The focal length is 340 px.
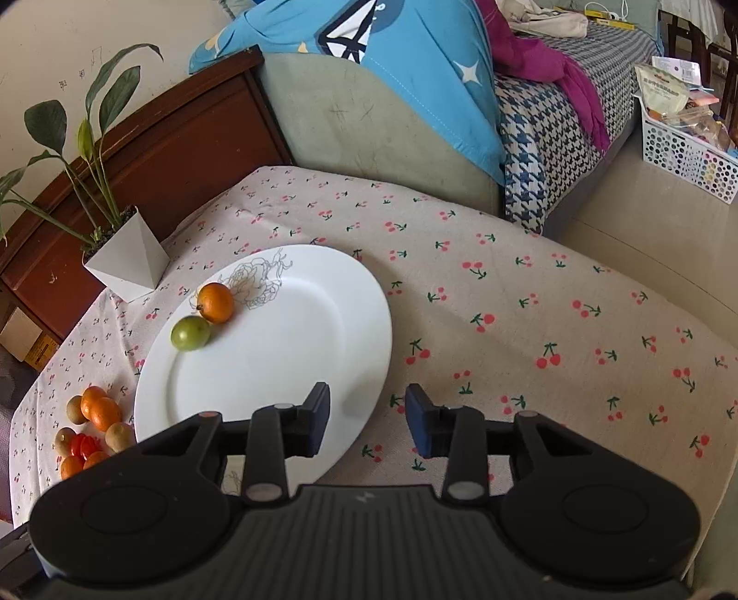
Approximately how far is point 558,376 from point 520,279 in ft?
0.23

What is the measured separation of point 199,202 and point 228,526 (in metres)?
0.47

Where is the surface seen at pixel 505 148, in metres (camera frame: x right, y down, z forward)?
(0.146, -0.167, 0.306)

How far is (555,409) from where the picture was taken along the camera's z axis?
0.15 m

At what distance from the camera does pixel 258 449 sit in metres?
0.07

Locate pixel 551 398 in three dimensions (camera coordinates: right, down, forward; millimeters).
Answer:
(98, 46, 156)

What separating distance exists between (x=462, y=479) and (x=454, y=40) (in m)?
0.29

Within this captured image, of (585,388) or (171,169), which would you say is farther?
(171,169)

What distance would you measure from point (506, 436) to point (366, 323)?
0.13m

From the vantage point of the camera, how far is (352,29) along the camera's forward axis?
0.775ft

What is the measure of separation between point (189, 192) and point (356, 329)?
36.0 cm

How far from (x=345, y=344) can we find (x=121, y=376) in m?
0.23

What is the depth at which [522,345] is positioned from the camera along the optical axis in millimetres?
179

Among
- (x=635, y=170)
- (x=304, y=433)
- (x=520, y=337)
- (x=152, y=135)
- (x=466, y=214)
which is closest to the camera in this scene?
(x=304, y=433)

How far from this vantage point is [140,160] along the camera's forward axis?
0.34m

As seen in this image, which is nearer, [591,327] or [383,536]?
[383,536]

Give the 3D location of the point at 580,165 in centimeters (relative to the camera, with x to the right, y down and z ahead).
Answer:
(37.8, -25.2, 47.4)

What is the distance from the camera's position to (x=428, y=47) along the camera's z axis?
0.695 ft

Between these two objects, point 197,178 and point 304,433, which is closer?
point 304,433

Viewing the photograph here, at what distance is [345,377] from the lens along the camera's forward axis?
0.19 metres

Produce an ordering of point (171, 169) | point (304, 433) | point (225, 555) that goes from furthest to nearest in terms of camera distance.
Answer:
point (171, 169) > point (304, 433) > point (225, 555)

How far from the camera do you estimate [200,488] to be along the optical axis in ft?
0.17

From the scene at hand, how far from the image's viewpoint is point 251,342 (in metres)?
0.24
